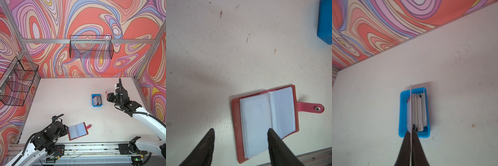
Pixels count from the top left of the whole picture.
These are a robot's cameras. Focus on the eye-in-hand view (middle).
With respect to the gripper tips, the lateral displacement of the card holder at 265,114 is 4.5 cm to the right.
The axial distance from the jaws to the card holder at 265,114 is 6.1 cm.
